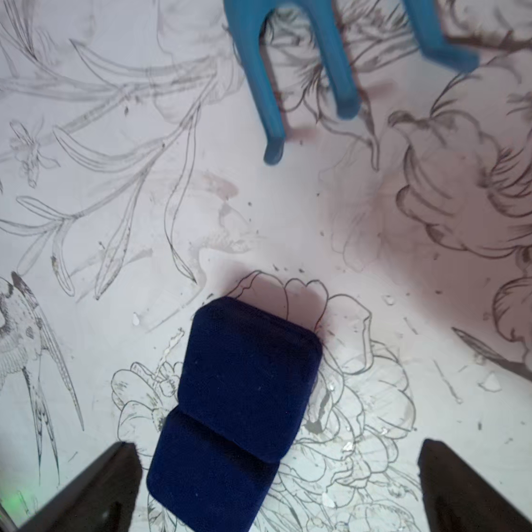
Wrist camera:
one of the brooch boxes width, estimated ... 5.7 cm
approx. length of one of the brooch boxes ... 10.7 cm
